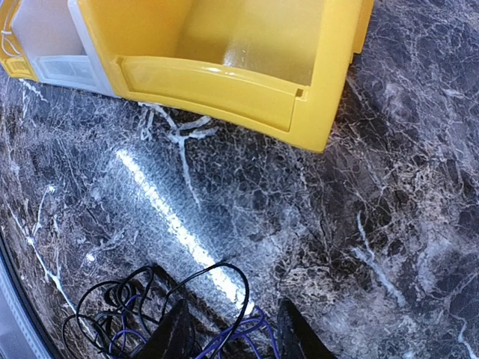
Within the frame, could more equal-width items be lined up side by side to the left of the white bin at <43, 28> than to its right? -> No.
If you faced the camera, which of your ears, right or left, would be farther from the white bin at <43, 28>? -> Left.
